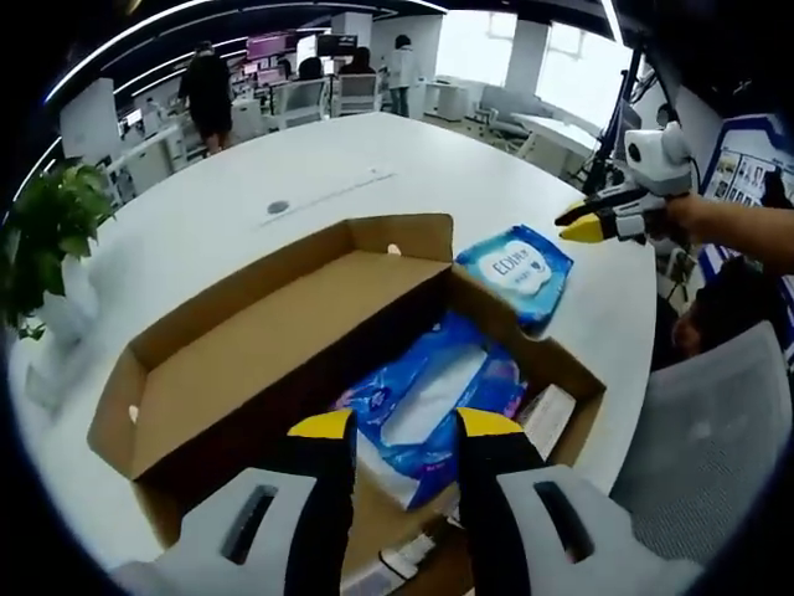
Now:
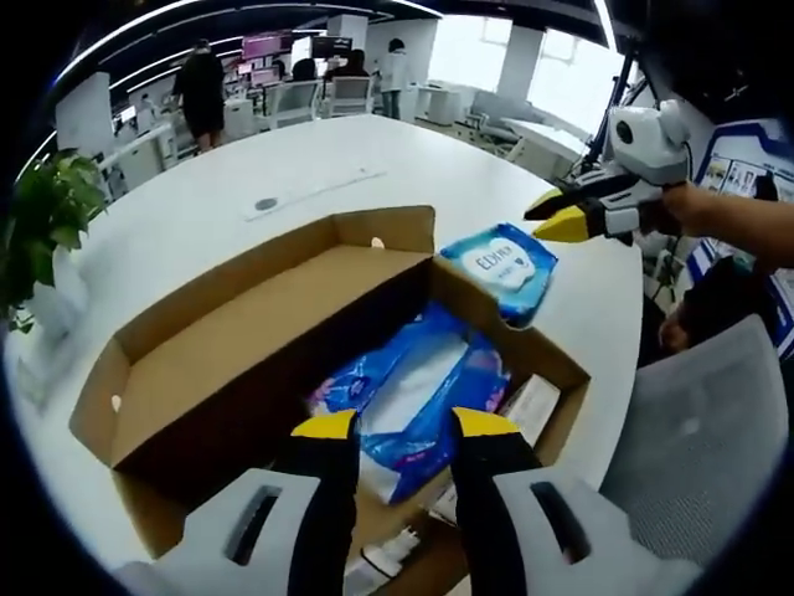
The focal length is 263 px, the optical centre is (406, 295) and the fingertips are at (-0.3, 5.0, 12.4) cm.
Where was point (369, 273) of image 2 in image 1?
[387, 284]
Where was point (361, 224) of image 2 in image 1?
[377, 230]
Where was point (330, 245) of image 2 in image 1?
[346, 250]
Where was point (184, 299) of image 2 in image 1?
[199, 307]
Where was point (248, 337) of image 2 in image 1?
[268, 349]
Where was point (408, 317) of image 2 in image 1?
[426, 326]
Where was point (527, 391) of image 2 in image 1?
[544, 401]
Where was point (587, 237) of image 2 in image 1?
[602, 239]
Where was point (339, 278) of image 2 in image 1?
[357, 287]
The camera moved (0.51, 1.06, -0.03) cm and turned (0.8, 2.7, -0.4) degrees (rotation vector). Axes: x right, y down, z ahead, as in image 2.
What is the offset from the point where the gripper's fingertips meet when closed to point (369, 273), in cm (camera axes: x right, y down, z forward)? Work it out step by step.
Match in image 1: (387, 284)
Lens distortion: small
With the camera's turn undone = (387, 284) rotated by (-0.8, -2.7, 0.4) degrees = (375, 287)
Parallax in y = 287 − 273 = 14 px
Pixels from centre = 287 − 295 = -8 px
Depth = (focal length × move down − pixels from centre × move ahead) ÷ parallax = (263 × 1.06 − (-8) × (-0.03)) ÷ 14 = (278.78 − 0.24) ÷ 14 = 278.54 ÷ 14 = 19.9 cm
Right of the camera = (x − centre x) × depth ÷ focal length = (369 − 406) × 19.9 ÷ 263 = -2.8 cm
Down from the camera = (y − centre y) × depth ÷ focal length = (273 − 295) × 19.9 ÷ 263 = -1.7 cm
Offset = (right, down, depth) − fingertips = (-2.8, -1.7, 19.9) − (-0.3, 5.0, 12.4) = (-2.5, -6.7, 7.5) cm
Between the fingers? no
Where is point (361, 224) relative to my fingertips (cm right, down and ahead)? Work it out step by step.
Match in image 1: (377, 230)
Lens distortion: small
With the camera's turn undone = (377, 230) rotated by (-0.8, -2.7, 0.4) degrees = (365, 233)
Parallax in y = 233 − 224 = 9 px, too small to triangulate
Depth ≈ 26.4 cm
Right of the camera ≈ -4.7 cm
Down from the camera ≈ -7.4 cm
Offset = (right, down, depth) − fingertips = (-4.7, -7.4, 26.4) − (-0.3, 5.0, 12.4) = (-4.4, -12.4, 14.0) cm
Between the fingers? no
